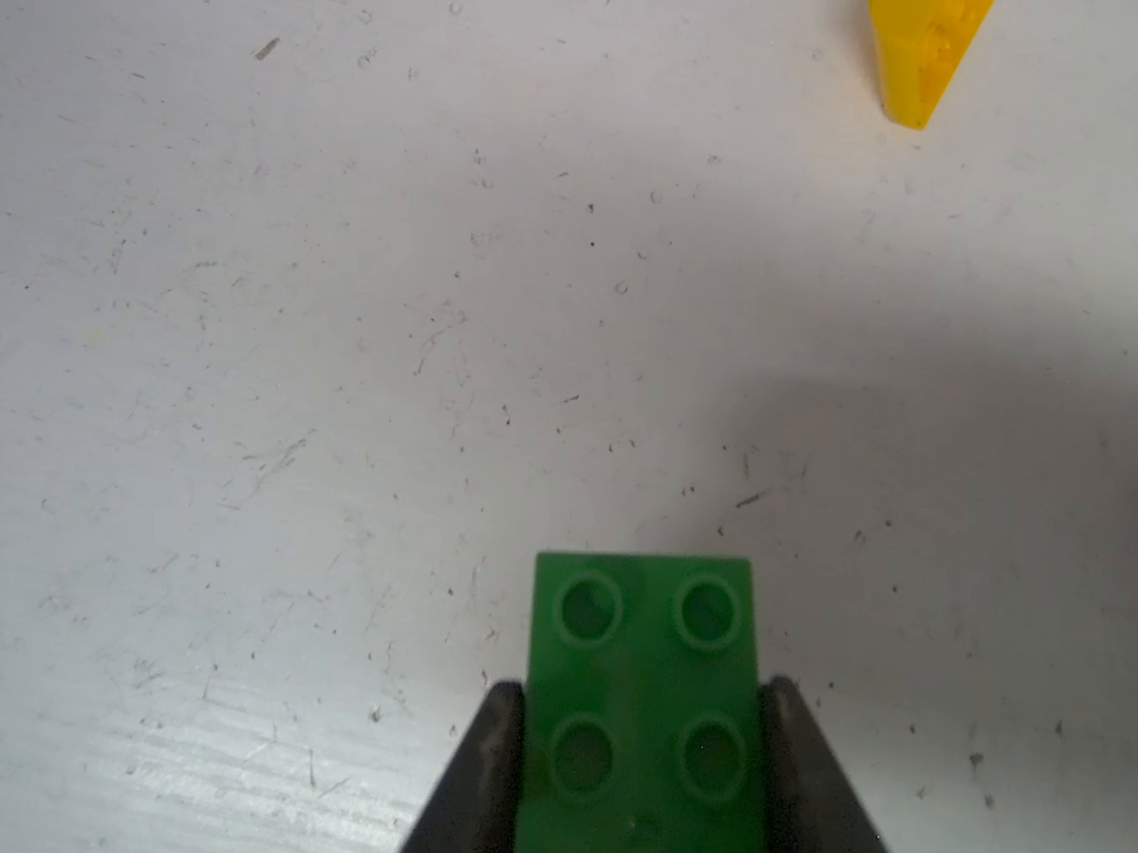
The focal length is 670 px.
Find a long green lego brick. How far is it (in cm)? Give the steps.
Position in the image: (643, 772)
Endpoints: (524, 747), (761, 747)
Apparent size = 761 − 524 = 237 px
Real size ≈ 2.9 cm
Distance from the camera = focal length × real size ÷ apparent size = 670 × 2.9 ÷ 237 = 8.2 cm
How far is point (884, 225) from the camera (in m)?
0.209
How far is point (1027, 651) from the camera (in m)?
0.189
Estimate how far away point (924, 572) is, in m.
0.190
